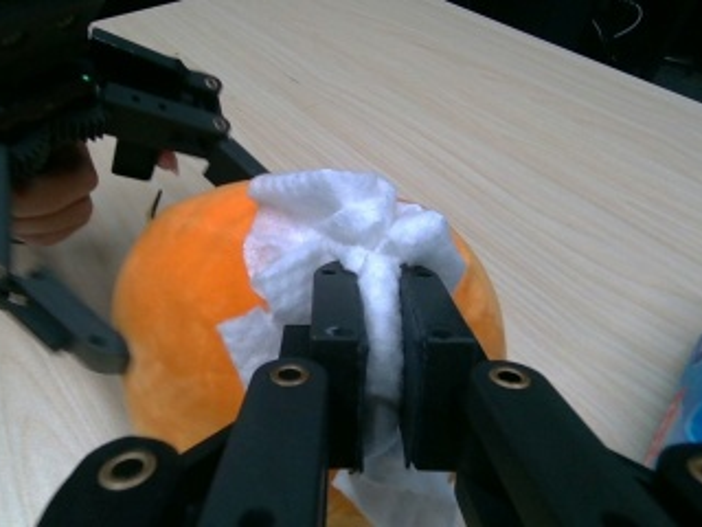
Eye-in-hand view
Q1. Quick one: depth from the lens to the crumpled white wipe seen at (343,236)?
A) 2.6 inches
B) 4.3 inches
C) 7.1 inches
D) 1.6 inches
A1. B

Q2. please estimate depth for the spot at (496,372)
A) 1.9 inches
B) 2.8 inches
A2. B

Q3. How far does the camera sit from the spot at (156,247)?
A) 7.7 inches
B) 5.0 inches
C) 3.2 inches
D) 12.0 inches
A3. B

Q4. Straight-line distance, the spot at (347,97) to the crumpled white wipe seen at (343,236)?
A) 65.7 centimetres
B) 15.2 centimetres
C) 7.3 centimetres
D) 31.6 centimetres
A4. D

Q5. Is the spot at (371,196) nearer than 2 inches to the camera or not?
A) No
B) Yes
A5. A

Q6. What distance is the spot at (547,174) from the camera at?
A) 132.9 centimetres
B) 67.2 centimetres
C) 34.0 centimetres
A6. C

